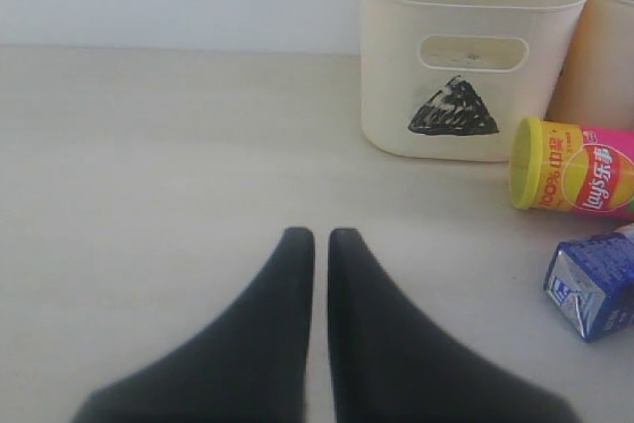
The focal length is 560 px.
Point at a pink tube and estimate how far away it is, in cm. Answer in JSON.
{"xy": [603, 170], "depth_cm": 38.9}
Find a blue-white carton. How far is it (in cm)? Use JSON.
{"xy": [627, 272], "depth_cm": 31.1}
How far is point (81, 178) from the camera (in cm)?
46.1
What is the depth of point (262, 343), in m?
0.070
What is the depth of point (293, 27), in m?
0.675
